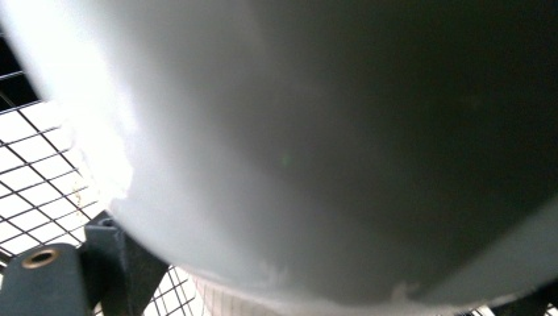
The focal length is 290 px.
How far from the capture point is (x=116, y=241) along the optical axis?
0.226ft

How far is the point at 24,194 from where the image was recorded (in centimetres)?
26.2

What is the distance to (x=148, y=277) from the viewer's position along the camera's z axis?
0.077 meters

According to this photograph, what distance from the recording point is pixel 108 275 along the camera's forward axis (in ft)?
0.233

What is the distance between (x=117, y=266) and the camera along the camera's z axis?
0.070 metres
